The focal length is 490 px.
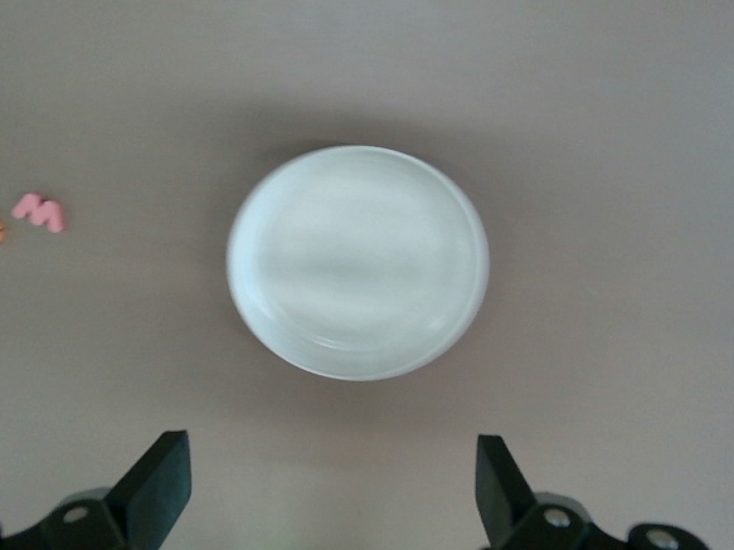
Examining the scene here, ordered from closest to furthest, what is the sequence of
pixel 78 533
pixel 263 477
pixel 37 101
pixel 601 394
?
1. pixel 78 533
2. pixel 37 101
3. pixel 601 394
4. pixel 263 477

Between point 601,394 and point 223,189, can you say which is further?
point 601,394

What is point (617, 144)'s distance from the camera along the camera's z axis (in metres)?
0.368

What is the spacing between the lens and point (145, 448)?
0.477 meters

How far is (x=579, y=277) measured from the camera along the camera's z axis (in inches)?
16.19

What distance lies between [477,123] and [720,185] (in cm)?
20.5

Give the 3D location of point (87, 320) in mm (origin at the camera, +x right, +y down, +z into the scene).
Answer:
(-242, 39, 422)

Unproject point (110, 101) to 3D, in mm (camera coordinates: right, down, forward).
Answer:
(-187, -127, 351)

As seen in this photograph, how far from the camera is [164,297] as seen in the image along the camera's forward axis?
1.358 ft

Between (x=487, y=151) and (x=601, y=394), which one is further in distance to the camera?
(x=601, y=394)

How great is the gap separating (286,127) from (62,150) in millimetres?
171

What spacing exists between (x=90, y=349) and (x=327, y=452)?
240mm

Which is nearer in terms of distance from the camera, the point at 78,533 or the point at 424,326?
the point at 78,533

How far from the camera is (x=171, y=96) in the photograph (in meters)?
0.351

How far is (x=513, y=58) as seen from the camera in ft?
1.127

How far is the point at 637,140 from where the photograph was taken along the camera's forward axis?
36.7 centimetres

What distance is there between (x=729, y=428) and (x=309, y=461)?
417 millimetres

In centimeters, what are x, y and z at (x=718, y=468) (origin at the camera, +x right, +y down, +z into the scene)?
(36.1, 19.9, 49.7)

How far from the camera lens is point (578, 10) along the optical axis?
332mm

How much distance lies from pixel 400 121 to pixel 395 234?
3.42 inches

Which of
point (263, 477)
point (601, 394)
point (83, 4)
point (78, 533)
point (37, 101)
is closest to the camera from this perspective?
point (78, 533)

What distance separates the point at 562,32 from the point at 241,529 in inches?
21.64

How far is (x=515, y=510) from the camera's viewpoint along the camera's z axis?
114 millimetres
